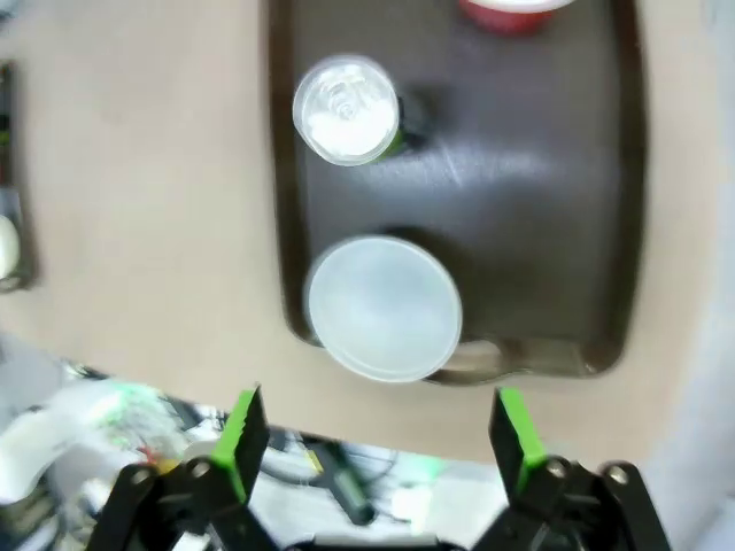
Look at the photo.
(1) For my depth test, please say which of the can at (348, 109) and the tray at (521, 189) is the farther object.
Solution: tray
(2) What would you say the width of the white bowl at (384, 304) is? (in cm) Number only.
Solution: 12
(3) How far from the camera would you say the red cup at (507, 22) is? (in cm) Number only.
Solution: 23
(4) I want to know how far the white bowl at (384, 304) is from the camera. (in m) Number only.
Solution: 0.34
